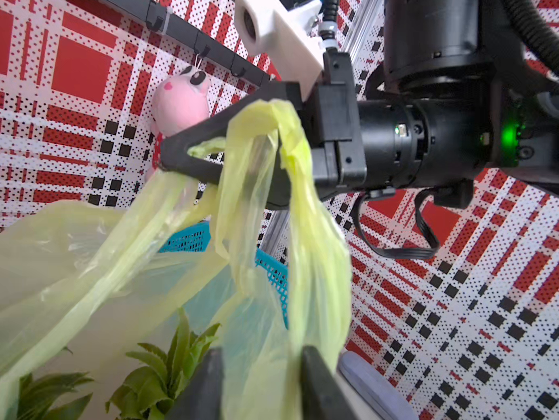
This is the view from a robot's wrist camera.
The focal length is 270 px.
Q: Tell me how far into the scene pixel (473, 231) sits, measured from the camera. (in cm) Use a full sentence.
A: Pixel (473, 231) has a depth from the camera of 56.9 cm.
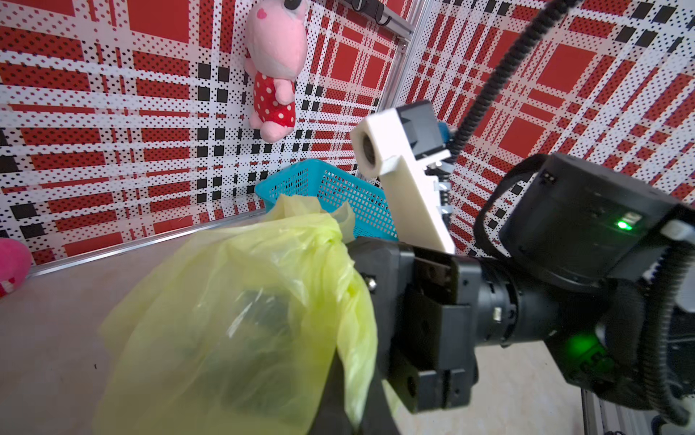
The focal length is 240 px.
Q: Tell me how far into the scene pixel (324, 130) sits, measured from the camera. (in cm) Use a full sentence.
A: Pixel (324, 130) has a depth from the camera of 66.4 cm.
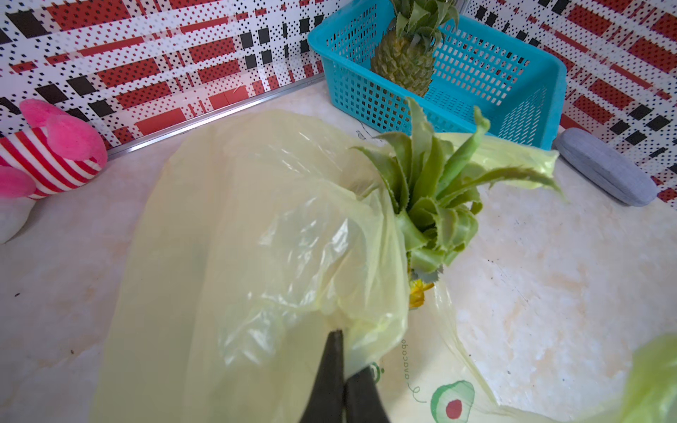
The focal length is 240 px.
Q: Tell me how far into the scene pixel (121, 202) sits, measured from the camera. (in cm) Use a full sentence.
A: Pixel (121, 202) has a depth from the camera of 30.5 cm.
